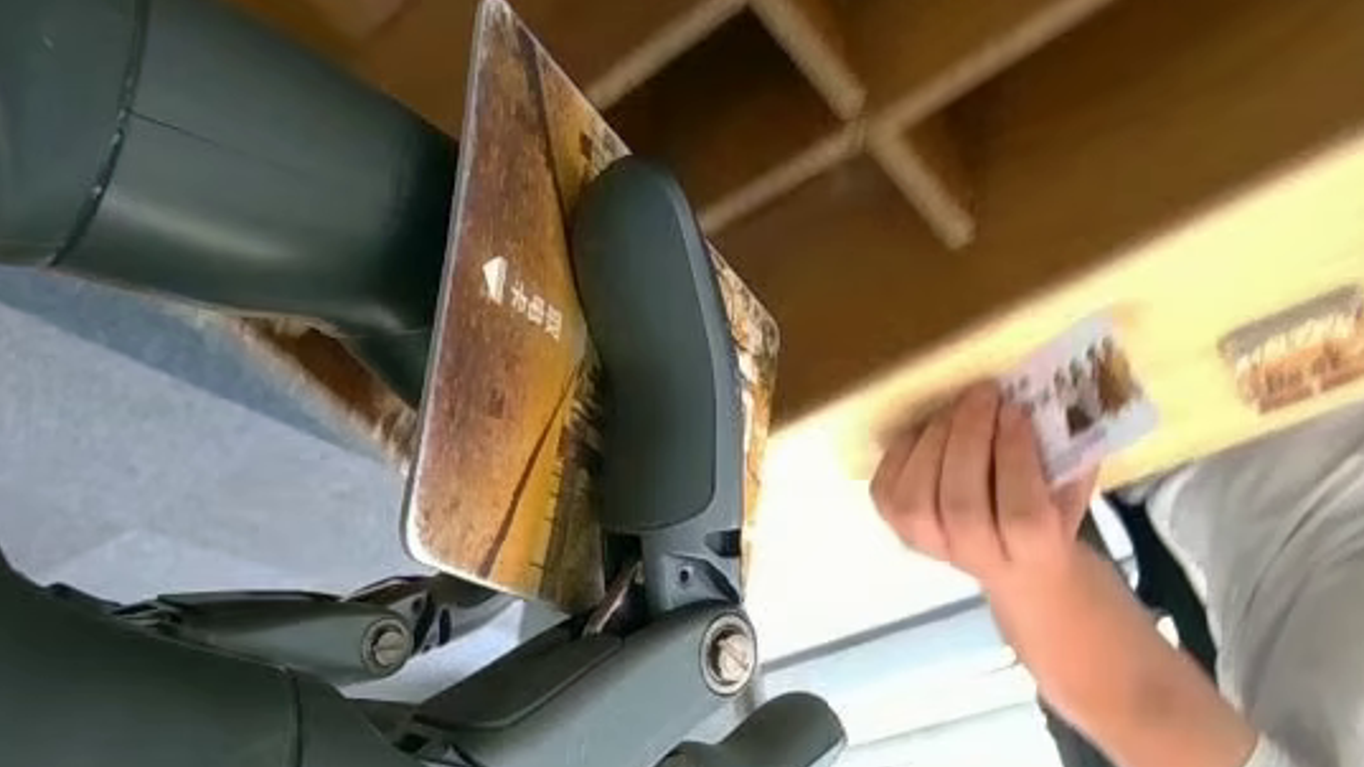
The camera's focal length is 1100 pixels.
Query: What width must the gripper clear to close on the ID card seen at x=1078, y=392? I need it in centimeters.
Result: 5
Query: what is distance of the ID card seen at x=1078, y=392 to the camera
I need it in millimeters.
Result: 452
